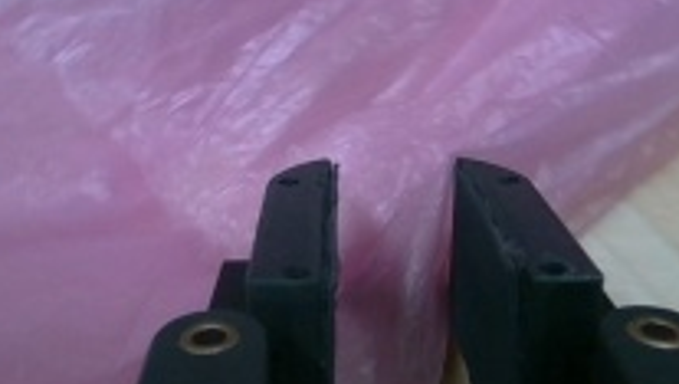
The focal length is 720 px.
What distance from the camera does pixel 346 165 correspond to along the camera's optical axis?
104 mm

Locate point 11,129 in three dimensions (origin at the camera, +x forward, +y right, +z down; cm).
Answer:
(10.8, -5.0, -1.0)

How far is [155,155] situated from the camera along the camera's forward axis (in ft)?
0.349

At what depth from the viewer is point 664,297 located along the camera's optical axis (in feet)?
0.357

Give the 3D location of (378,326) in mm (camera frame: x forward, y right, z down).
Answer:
(96, 5, 18)

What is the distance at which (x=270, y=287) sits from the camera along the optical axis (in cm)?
7.2

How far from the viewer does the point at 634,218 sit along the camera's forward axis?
97mm

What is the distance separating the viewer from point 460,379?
9.2cm

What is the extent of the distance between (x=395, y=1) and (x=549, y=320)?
69mm

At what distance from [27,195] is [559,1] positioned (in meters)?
0.090

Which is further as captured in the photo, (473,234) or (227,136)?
(227,136)

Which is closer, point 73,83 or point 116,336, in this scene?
point 116,336

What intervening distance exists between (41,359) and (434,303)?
0.170 ft

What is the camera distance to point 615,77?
0.362 ft

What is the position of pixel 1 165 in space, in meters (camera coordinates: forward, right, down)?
(0.103, -0.049, -0.004)

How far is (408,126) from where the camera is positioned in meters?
0.105

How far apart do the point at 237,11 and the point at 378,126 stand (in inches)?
1.38

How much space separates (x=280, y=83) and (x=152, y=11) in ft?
0.093

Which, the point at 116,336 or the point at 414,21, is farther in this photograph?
the point at 414,21

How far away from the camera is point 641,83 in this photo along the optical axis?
0.110 meters
